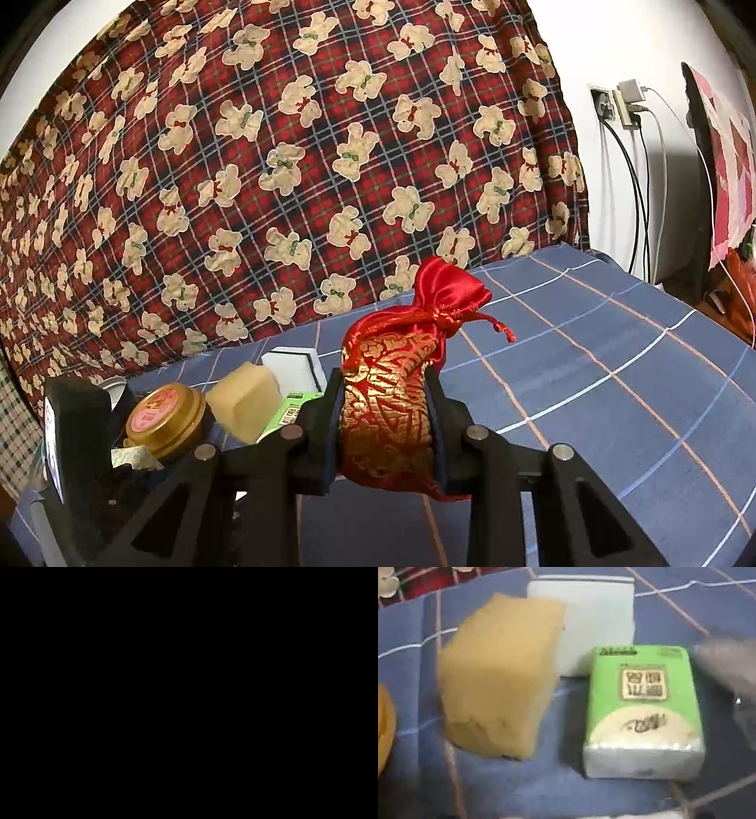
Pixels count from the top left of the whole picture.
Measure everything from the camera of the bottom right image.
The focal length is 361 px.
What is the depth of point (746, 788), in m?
0.15
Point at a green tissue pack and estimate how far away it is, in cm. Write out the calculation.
Pixel: (643, 709)
Opposite edges: (588, 710), (700, 714)
Size in the image = √((700 − 588)² + (714 − 710)²) = 112 px
Real size ≈ 4.9 cm
Depth = focal length × real size / size in the image = 361 × 4.9 / 112 = 15.8 cm
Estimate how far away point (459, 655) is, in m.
0.13
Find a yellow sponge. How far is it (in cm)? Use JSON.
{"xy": [498, 674], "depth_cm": 13.4}
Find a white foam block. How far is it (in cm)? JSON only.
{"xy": [587, 615], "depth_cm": 17.9}
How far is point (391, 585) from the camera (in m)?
0.30
